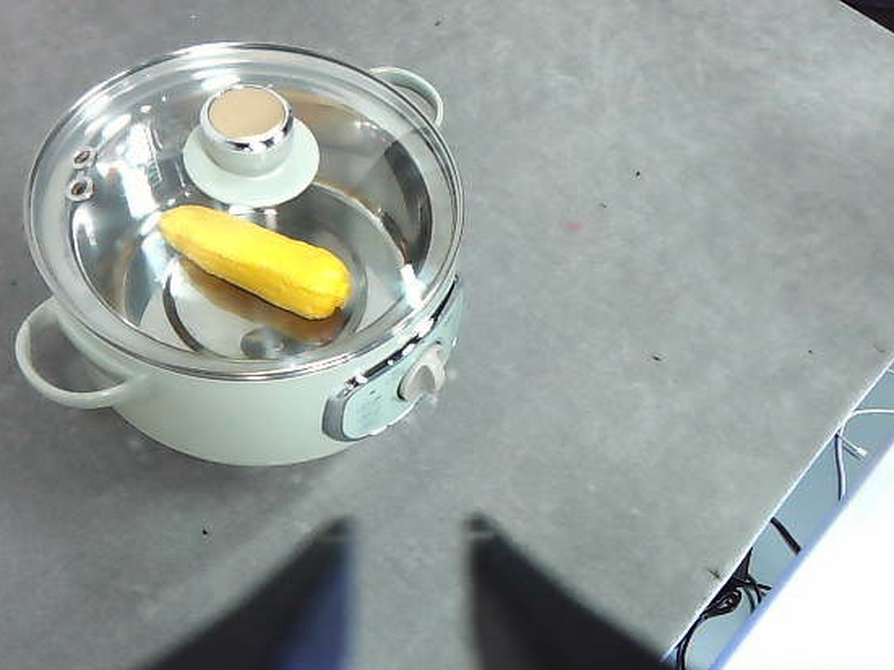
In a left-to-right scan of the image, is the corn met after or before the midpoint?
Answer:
Before
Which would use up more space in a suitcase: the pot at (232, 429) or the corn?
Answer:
The pot
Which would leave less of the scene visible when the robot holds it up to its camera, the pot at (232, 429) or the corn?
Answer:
The pot
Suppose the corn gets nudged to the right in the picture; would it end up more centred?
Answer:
Yes
